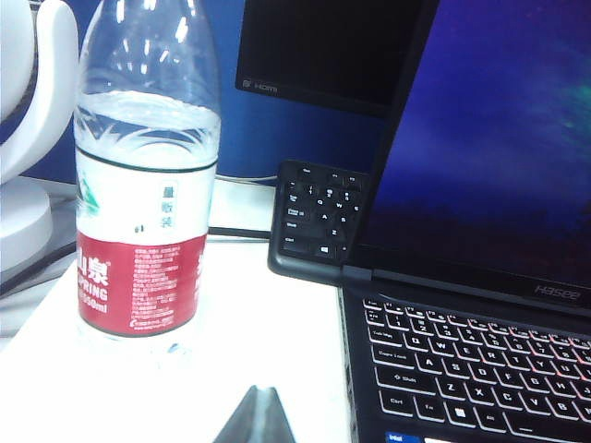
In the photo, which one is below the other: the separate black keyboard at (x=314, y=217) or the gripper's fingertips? the gripper's fingertips
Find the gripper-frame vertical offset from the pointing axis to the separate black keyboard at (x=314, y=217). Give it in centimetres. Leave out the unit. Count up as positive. -10.8
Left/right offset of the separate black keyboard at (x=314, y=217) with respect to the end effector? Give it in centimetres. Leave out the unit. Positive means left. -1.7
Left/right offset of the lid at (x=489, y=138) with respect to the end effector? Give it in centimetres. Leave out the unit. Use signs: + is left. -13.0
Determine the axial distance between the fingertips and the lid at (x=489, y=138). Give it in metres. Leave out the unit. 0.207
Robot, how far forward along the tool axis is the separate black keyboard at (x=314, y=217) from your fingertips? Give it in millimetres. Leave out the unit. 284
